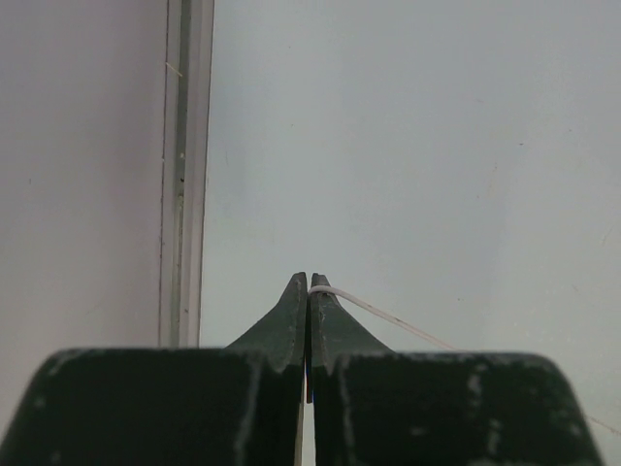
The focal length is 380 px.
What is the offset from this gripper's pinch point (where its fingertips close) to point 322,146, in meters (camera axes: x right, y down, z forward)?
(0.008, -0.076, 0.096)

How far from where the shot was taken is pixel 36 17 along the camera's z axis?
174 mm

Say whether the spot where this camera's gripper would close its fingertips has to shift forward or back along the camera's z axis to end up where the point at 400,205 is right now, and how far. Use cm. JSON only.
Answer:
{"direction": "forward", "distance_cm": 9.8}

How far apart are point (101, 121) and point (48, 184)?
53 millimetres

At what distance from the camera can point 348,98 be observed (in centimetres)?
23.8

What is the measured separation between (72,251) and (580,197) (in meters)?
0.31

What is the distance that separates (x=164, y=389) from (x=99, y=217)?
0.24m

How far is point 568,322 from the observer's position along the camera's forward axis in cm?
24.9

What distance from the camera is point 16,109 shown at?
6.74 inches

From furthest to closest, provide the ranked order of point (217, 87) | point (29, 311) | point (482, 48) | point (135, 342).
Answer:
point (135, 342)
point (217, 87)
point (482, 48)
point (29, 311)

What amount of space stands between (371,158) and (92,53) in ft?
0.57

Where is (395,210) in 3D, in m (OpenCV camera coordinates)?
(0.053, -0.017, 0.248)

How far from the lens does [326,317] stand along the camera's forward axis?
0.320 feet

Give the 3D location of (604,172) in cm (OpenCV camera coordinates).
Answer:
(17.7, -3.9, 22.9)

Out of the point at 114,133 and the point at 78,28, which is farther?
the point at 114,133

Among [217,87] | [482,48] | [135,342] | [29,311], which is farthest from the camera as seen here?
[135,342]

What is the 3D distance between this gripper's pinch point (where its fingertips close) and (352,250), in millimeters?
111

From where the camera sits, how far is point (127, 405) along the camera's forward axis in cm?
3.1

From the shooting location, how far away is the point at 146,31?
0.822 ft

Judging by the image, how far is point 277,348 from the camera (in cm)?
7.8

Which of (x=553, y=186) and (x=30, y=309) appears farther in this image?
(x=553, y=186)

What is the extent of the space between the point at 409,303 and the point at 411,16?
18.1 centimetres

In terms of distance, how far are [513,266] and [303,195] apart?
14.6 centimetres

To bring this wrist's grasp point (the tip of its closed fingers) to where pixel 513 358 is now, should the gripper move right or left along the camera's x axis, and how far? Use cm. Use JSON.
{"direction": "right", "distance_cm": 2.0}

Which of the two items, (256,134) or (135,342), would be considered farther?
(135,342)

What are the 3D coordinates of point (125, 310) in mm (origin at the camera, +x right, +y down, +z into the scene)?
(-136, 54, 273)

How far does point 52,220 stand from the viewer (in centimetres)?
20.0
